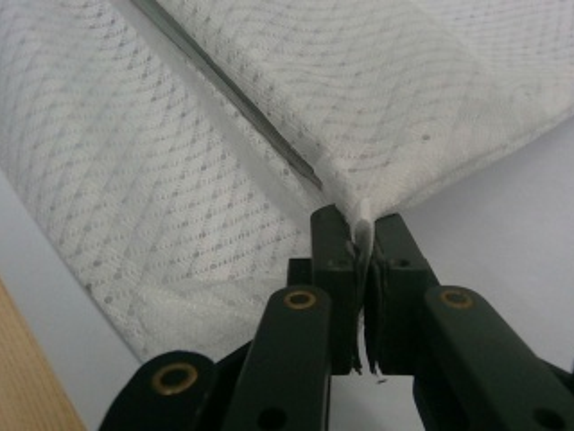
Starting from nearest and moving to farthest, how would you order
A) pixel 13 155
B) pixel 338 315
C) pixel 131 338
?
pixel 338 315 → pixel 131 338 → pixel 13 155

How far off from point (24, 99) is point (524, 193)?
8.34 inches

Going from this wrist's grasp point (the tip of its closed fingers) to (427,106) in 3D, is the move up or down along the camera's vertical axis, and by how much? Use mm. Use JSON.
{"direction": "up", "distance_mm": 50}

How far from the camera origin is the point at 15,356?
148 mm

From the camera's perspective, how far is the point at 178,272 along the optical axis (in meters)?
0.129

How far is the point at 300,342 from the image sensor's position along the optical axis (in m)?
0.061

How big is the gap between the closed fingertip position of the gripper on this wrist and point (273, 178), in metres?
0.046

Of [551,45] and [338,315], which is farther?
[551,45]

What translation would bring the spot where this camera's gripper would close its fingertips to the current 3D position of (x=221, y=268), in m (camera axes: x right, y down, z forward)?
(-0.039, 0.011, 0.017)

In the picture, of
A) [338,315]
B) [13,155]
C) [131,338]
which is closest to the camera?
[338,315]

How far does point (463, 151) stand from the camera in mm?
129

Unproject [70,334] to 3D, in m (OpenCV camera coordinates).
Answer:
(-0.077, 0.043, 0.145)

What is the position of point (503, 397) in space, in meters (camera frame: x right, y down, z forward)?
(0.027, 0.023, 0.047)

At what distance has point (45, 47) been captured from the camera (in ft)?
0.612

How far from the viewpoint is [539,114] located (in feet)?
0.475

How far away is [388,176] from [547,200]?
0.258ft

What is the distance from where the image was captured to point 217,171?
6.08 inches

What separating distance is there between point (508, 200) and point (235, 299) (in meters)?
0.111

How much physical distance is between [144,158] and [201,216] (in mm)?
43

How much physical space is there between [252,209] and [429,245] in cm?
6.8

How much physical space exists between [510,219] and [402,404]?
0.262ft

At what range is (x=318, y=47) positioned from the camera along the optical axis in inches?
7.07

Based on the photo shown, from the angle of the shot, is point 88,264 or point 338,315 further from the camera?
point 88,264

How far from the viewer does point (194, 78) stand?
17.7 centimetres

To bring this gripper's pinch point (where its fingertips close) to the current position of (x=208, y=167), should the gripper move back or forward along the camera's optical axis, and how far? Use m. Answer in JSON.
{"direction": "forward", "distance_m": 0.045}

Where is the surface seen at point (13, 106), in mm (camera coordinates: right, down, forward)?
(-116, -46, 175)

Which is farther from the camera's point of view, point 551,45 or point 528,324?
point 551,45
